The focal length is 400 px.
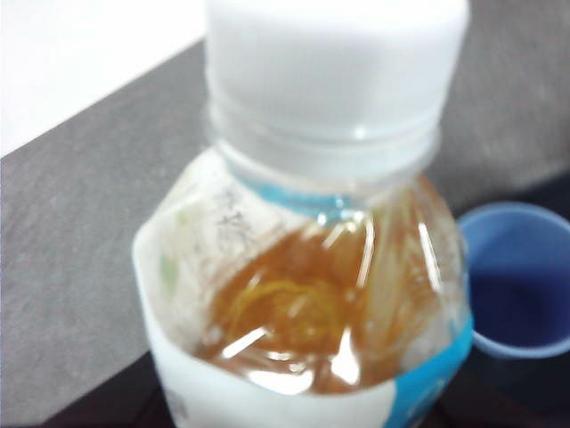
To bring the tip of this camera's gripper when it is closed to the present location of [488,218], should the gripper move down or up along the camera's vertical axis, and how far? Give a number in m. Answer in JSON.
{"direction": "up", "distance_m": 0.028}

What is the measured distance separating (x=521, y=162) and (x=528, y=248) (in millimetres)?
125

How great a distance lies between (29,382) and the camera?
1.500 ft

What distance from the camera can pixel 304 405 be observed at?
0.054 m

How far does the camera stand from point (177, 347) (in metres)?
0.093

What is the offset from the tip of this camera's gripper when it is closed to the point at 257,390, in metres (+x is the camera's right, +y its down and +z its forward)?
(-0.006, -0.004, -0.064)

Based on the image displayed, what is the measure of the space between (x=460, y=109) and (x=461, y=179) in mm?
75

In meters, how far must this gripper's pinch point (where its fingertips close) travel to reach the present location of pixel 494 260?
0.208

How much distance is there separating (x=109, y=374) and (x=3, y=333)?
0.628 ft

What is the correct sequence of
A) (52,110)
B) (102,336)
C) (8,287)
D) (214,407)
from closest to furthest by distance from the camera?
(214,407), (102,336), (8,287), (52,110)

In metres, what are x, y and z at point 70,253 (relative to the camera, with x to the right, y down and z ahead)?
(-0.280, 0.049, 0.516)

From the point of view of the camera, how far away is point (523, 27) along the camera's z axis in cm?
39.6

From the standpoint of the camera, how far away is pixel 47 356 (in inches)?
18.20

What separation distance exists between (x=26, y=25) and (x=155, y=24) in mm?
156

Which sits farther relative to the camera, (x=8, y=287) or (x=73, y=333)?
(x=8, y=287)

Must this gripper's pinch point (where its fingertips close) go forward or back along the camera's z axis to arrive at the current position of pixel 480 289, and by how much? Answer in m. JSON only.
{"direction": "forward", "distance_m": 0.174}

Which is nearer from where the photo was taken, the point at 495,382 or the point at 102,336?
the point at 495,382

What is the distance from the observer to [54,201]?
0.572 meters

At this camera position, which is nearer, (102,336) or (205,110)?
(102,336)

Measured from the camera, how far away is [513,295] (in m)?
0.284

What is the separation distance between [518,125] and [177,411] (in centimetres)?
37.6

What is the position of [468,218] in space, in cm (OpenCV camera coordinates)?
(10.3, 0.2, 23.7)

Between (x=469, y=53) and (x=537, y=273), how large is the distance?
0.251m

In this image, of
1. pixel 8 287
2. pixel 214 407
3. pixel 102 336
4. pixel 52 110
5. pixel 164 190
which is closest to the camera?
pixel 214 407

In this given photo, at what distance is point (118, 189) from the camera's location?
53.3 centimetres

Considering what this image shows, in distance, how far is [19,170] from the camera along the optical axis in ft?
2.093

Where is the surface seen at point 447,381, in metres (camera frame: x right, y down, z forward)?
(0.031, 0.033, 0.081)
